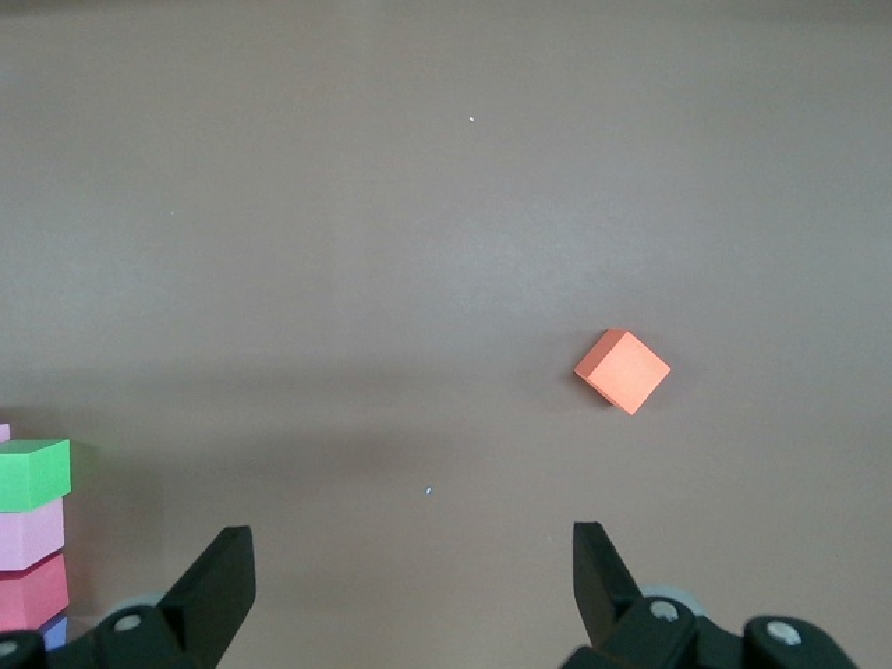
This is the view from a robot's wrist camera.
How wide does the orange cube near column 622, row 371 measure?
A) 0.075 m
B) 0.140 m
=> A)
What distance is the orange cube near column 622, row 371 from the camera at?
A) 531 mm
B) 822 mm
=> A)
